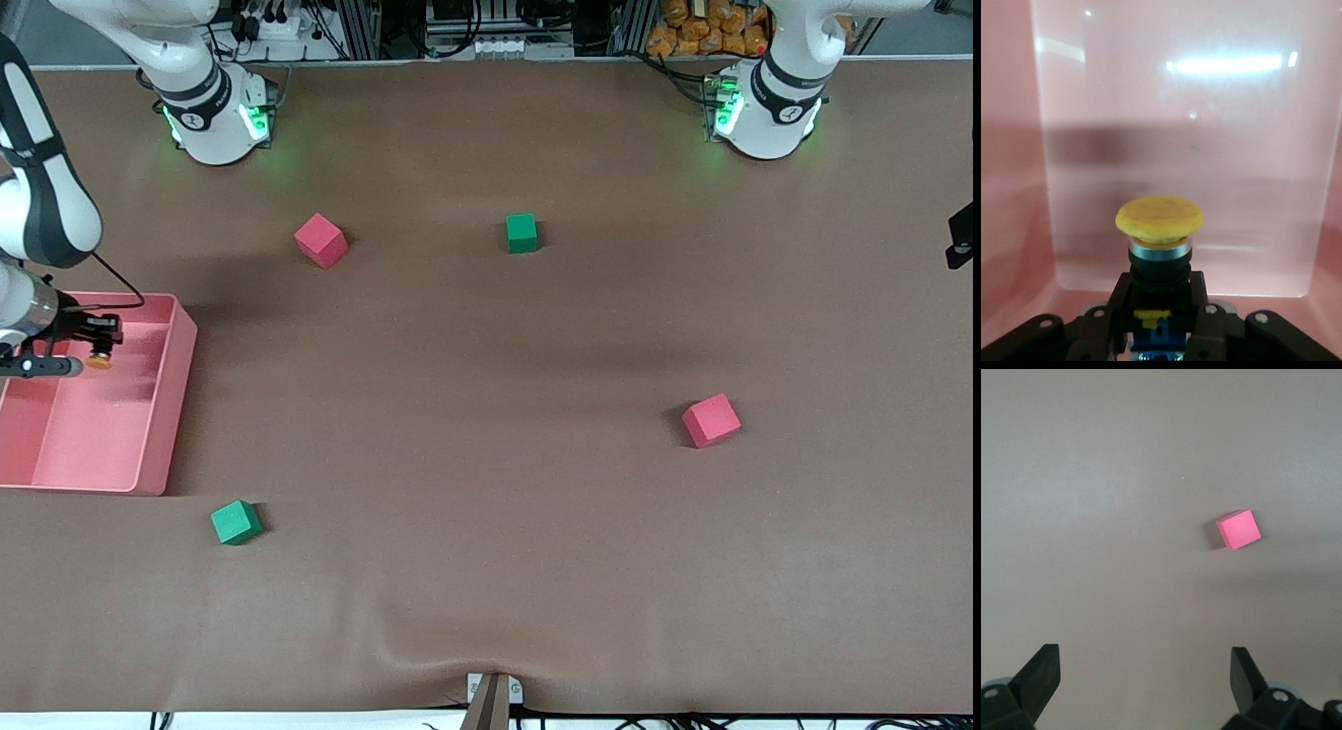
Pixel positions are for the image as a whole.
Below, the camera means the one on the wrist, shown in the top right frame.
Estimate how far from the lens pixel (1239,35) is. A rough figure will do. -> Roughly 19 centimetres.
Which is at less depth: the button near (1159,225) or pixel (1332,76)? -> The button near (1159,225).
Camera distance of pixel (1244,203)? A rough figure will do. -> Roughly 22 centimetres.
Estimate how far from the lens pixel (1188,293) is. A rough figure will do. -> Roughly 13 centimetres.
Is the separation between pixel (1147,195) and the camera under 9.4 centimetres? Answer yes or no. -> No.
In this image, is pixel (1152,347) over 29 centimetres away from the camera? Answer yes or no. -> No.
